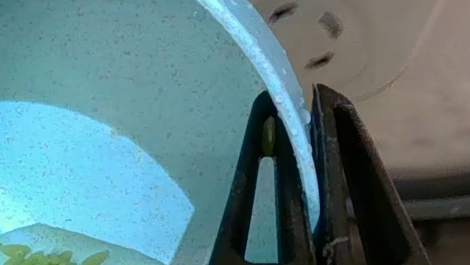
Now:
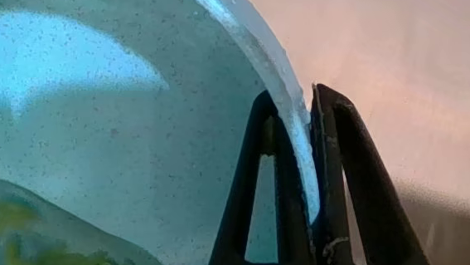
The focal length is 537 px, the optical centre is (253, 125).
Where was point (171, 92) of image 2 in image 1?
moved
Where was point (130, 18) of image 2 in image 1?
moved
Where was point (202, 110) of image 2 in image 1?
moved
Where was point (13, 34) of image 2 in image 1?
moved
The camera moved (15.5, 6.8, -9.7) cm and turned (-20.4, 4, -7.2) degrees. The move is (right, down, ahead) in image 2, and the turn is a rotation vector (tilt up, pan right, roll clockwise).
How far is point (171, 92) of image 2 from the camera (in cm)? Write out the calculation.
Match in image 1: it moved, so can't triangulate
Depth ≈ 15.0 cm
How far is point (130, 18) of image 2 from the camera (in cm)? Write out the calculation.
Match in image 1: it moved, so can't triangulate
Depth ≈ 14.0 cm
